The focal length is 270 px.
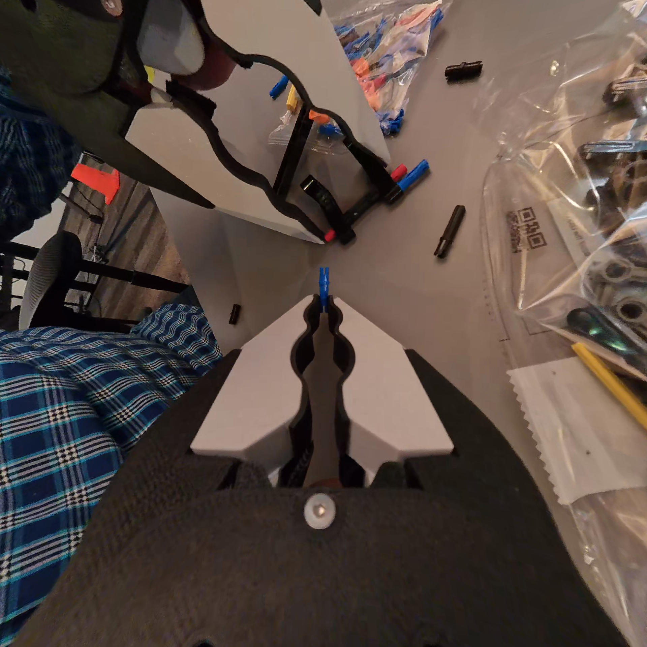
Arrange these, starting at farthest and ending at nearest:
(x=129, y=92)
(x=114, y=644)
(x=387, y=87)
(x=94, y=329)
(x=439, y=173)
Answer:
(x=94, y=329)
(x=387, y=87)
(x=439, y=173)
(x=129, y=92)
(x=114, y=644)

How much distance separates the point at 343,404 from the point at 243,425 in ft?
0.088

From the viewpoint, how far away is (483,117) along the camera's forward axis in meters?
0.124

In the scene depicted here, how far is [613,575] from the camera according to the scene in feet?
0.273

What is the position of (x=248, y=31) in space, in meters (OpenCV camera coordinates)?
(-0.026, -0.102, 0.095)

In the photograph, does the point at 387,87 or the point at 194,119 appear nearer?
the point at 194,119

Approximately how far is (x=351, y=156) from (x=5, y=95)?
8.15 inches

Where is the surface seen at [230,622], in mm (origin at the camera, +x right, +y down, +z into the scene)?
(-13, 42, 38)

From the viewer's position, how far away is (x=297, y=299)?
0.586 feet

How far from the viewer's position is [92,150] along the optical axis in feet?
0.363

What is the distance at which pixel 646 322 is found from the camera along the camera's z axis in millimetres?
83

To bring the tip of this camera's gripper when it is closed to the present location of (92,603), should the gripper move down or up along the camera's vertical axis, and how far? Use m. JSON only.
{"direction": "down", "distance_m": 0.055}

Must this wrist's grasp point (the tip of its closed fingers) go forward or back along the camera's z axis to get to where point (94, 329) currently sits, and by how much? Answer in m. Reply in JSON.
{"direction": "forward", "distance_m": 0.248}

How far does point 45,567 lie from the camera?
0.106 m

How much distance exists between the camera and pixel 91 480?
0.414 feet

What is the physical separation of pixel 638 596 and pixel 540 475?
0.035m

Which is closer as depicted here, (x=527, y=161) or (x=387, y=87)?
(x=527, y=161)

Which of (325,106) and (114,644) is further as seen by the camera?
(325,106)

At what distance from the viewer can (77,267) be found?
32.6cm

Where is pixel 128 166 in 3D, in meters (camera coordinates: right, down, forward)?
(-0.084, -0.067, 0.116)

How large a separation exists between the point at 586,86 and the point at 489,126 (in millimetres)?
32

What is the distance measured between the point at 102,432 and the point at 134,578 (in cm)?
13.1

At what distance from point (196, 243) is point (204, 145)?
0.171 m

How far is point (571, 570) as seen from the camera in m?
0.046

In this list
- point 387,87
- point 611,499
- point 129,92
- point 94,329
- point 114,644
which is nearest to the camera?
point 114,644

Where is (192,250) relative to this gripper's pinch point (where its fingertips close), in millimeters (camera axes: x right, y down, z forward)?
(-132, -59, 120)

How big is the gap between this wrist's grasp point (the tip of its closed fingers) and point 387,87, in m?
0.124
